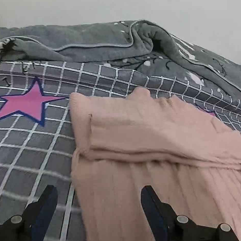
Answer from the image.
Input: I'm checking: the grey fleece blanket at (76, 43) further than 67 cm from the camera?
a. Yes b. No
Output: b
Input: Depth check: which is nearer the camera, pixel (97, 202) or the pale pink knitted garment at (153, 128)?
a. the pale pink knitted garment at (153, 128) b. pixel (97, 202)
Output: b
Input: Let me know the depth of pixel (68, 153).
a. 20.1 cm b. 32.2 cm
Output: a
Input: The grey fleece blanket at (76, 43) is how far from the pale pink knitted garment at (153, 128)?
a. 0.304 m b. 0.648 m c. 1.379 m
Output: a
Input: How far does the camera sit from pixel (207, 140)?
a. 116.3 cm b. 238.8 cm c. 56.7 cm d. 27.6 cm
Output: d
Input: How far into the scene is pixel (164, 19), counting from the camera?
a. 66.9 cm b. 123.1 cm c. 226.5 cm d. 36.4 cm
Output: a
